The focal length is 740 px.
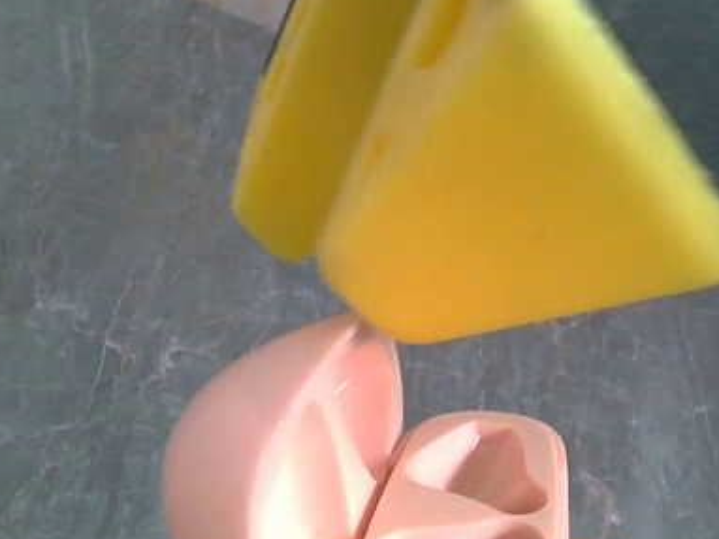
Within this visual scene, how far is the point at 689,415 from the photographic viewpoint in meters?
0.45

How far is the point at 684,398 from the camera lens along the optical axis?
18.10 inches

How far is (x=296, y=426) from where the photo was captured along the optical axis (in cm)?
6.7

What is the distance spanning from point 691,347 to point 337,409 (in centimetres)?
48.2

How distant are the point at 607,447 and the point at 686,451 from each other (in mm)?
55

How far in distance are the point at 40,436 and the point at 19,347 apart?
0.06m

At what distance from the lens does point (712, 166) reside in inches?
2.46

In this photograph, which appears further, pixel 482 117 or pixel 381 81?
pixel 381 81

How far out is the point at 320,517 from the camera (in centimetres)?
6.9

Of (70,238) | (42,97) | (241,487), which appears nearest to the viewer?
(241,487)

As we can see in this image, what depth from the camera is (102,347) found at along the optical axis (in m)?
0.40

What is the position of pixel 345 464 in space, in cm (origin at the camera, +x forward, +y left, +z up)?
(7.5, 0.1, -2.0)

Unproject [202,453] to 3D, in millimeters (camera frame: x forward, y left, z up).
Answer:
(64, 13, -16)

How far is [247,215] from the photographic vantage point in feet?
0.43

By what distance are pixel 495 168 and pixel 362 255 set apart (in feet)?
0.06

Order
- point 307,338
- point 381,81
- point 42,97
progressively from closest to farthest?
1. point 307,338
2. point 381,81
3. point 42,97

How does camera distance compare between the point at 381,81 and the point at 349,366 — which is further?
the point at 381,81

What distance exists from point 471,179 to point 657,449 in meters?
0.41

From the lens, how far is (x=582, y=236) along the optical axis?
2.65 inches

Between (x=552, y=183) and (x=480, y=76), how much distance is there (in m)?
0.01

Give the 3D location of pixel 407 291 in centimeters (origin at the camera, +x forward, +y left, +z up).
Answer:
(7.8, -0.5, -0.2)

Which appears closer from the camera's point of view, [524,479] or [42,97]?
[524,479]

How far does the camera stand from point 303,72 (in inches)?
5.16
